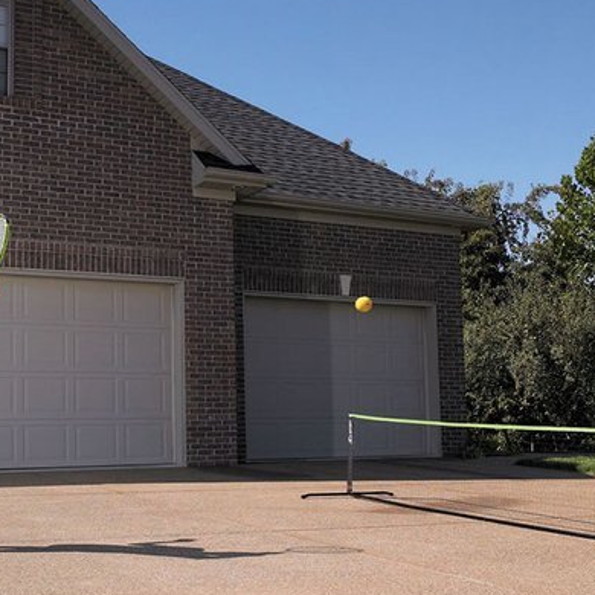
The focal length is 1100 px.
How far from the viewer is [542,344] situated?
22.2 meters

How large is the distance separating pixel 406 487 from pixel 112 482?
345 centimetres

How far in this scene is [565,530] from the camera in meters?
9.45

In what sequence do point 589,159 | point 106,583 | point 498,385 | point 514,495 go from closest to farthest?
1. point 106,583
2. point 514,495
3. point 498,385
4. point 589,159

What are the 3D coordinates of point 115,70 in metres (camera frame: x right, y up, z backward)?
(-2.53, 3.15, -15.34)

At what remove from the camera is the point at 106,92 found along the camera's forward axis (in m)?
15.2

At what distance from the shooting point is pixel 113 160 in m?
15.1

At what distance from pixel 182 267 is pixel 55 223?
1.86 meters

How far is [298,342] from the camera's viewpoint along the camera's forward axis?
17480 millimetres

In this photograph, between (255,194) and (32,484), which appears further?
(255,194)

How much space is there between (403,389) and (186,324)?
4518mm

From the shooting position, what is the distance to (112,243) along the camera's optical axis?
14984 millimetres

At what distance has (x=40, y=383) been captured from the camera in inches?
576

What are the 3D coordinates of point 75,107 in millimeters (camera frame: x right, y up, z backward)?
(-3007, 2575, -14992)

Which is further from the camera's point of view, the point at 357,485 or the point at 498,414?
the point at 498,414

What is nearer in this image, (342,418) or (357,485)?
(357,485)

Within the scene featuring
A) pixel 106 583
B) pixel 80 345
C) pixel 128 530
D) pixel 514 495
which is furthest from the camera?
pixel 80 345

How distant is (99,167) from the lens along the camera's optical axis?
15.0 meters

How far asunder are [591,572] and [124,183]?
9.53m

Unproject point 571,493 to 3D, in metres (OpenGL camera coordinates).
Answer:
(3.18, -2.28, -12.82)

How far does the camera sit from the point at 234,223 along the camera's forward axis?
54.9ft

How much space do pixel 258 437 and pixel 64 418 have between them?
343 cm

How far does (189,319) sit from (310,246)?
9.47 feet
